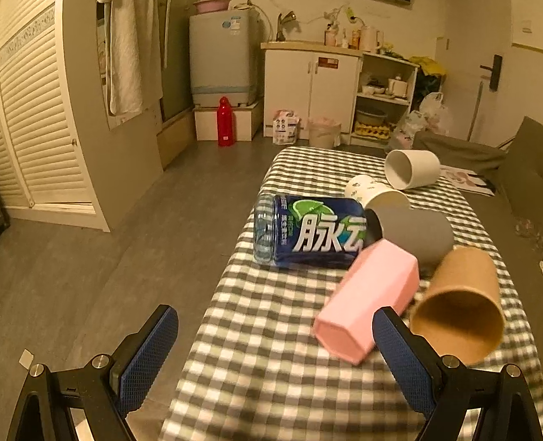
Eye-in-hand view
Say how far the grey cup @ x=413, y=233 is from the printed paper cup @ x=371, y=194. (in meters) 0.073 meters
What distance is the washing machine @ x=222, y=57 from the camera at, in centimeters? 157.8 centimeters
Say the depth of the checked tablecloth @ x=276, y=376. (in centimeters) 17.2 centimeters
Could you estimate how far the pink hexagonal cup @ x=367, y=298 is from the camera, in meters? 0.174 meters
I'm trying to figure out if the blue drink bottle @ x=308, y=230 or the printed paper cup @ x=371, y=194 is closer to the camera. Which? the blue drink bottle
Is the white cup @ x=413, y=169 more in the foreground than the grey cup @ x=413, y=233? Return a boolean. false
